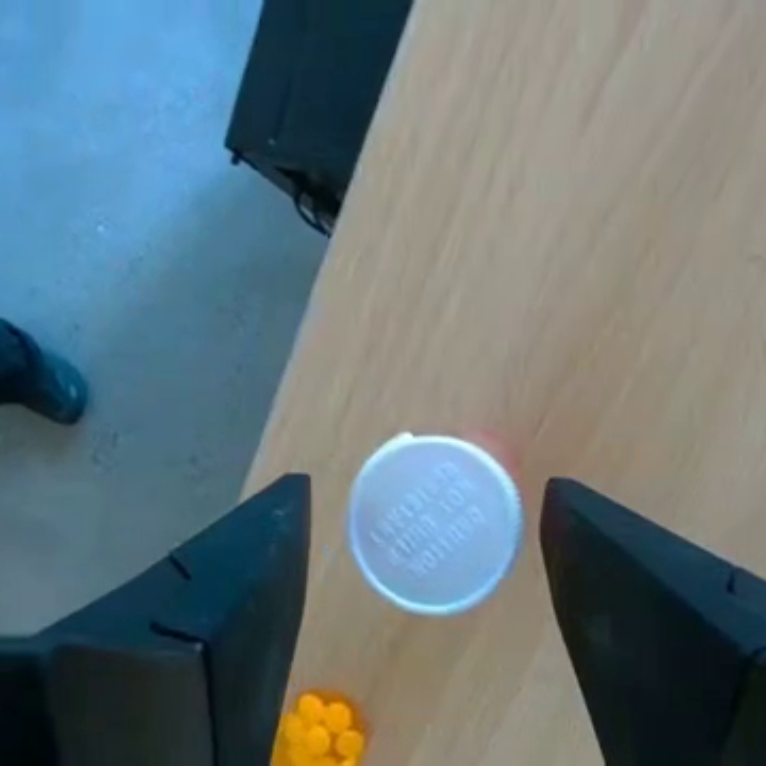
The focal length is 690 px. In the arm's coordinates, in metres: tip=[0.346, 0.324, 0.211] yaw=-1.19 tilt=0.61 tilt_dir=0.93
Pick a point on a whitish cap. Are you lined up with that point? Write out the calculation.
Whitish cap: pixel (435, 530)
Going straight down, the gripper lands at: (430, 509)
Error right in the picture ≈ 0.003 m
Error up in the picture ≈ -0.002 m
Picture right, in the arm's axes = (cos(yaw), sin(yaw)) = (cos(-1.19), sin(-1.19)) = (0.372, -0.928)
Picture up, in the arm's axes = (-sin(yaw), cos(yaw)) = (0.928, 0.372)
Move = error right × picture right + error up × picture up = 0.003 × (0.372, -0.928) + (-0.002) × (0.928, 0.372) = (-0.001, -0.004) m
New position = tip + move = (0.346, 0.324) + (-0.001, -0.004) = (0.345, 0.320) m
Length of the move = √((-0.001)² + (-0.004)²) = 0.004 m
Lined up (within 0.02 m)? 0.004 < 0.02, so yes
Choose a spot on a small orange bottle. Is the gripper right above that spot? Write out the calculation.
Small orange bottle: pixel (322, 730)
Going straight down, the gripper lands at: (430, 509)
Error right in the picture ≈ -0.043 m
Error up in the picture ≈ -0.054 m
Picture right, in the arm's axes = (cos(yaw), sin(yaw)) = (cos(-1.19), sin(-1.19)) = (0.372, -0.928)
Picture up, in the arm's axes = (-sin(yaw), cos(yaw)) = (0.928, 0.372)
Move = error right × picture right + error up × picture up = -0.043 × (0.372, -0.928) + (-0.054) × (0.928, 0.372) = (-0.066, 0.020) m
New position = tip + move = (0.346, 0.324) + (-0.066, 0.020) = (0.280, 0.344) m
Length of the move = √((-0.066)² + 0.020²) = 0.069 m
Lined up (within 0.02 m)? 0.069 ≥ 0.02, so no
